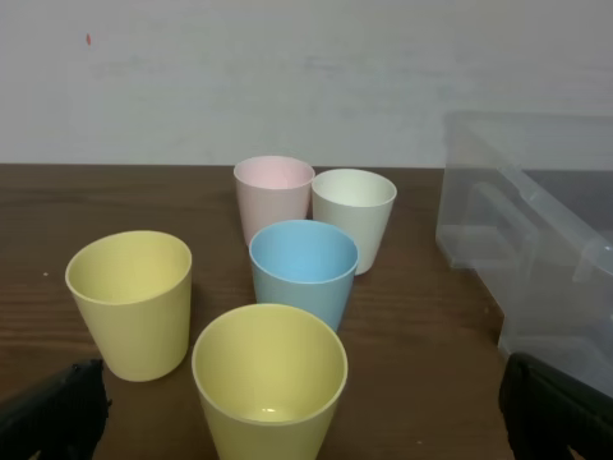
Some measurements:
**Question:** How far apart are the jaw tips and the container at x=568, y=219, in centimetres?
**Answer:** I'd put it at 23 centimetres.

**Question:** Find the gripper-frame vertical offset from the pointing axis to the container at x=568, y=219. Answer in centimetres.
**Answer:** In the gripper frame, the vertical correction needed to align with the container at x=568, y=219 is 3 centimetres down.

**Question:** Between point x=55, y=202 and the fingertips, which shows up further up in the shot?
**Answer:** In the shot, point x=55, y=202 appears further up.

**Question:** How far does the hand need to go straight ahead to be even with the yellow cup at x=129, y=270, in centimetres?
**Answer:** 18 centimetres more.

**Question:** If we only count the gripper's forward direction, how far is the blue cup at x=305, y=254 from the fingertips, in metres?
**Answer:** 0.21 metres from the fingertips.

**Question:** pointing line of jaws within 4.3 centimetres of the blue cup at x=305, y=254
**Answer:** No

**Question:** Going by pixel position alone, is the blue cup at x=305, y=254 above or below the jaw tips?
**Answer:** In the picture, the blue cup at x=305, y=254 is above the jaw tips.

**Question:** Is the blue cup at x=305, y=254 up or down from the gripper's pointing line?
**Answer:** To aim directly at the blue cup at x=305, y=254, the end effector must shift, in its own frame, down.

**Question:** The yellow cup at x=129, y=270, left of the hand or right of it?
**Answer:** Left, that's it.

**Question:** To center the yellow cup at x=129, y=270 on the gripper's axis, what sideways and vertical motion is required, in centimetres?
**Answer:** Shift 12 centimetres to the left and 8 centimetres down.

